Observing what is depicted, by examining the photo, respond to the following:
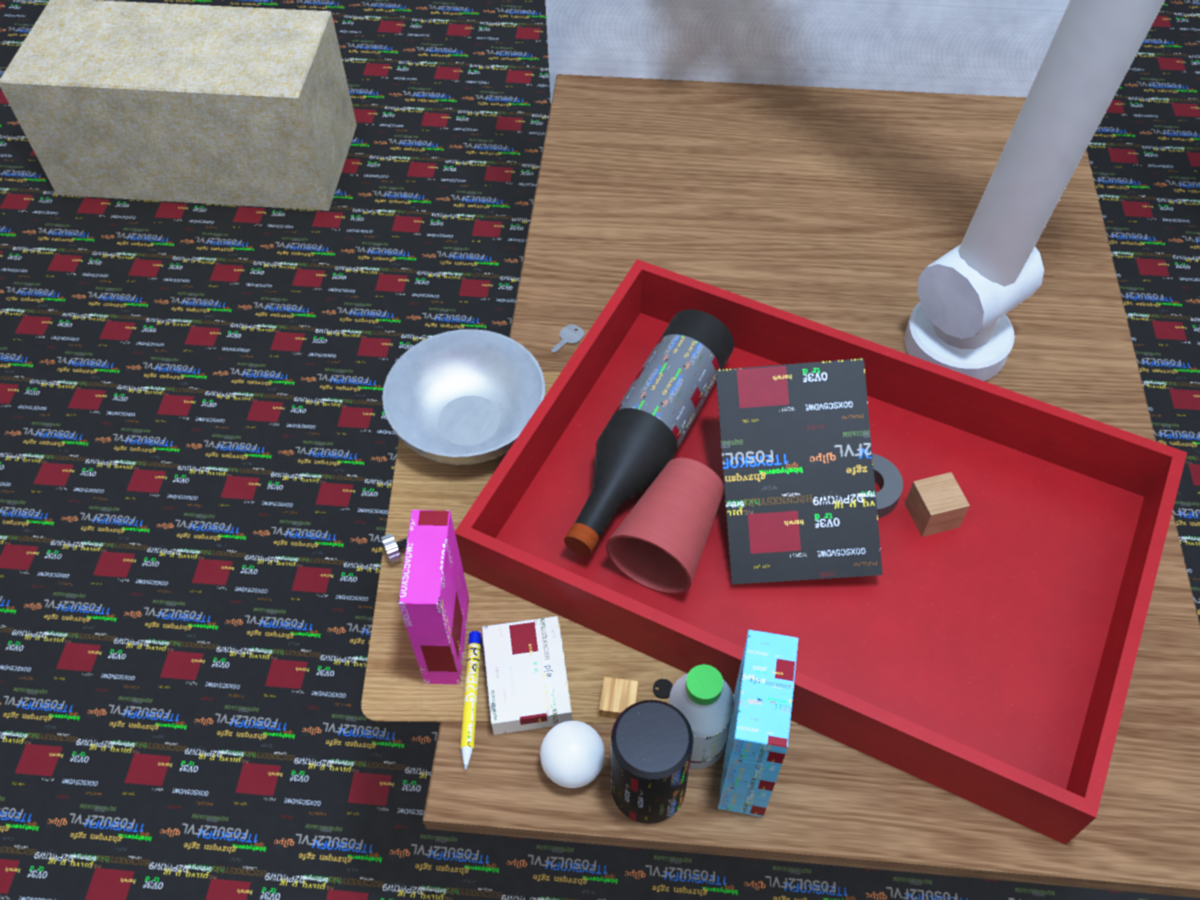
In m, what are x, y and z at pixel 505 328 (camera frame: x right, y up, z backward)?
(-0.189, 0.243, -2.268)

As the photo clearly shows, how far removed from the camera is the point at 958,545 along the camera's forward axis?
1138mm

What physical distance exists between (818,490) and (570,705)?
31.8 centimetres

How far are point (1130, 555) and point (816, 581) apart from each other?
1.027 ft

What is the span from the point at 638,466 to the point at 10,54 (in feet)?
8.062

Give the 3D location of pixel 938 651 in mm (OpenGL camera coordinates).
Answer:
(320, -191, -1072)

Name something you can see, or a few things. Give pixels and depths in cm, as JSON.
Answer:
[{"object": "bowl", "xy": [463, 395], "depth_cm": 125.2}, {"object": "can", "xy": [650, 760], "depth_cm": 89.3}]

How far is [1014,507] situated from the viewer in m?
1.164

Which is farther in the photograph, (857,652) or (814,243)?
(814,243)

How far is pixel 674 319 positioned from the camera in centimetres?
123.4

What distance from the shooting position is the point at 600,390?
49.47 inches

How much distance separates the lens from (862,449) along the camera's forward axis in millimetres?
1103

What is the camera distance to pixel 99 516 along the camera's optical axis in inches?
79.46

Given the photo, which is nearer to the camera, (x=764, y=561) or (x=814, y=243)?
(x=764, y=561)

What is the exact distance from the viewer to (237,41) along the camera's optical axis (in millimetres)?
2323

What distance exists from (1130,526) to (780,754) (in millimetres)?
517

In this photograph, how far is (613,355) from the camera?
4.217 feet

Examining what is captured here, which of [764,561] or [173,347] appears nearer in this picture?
[764,561]
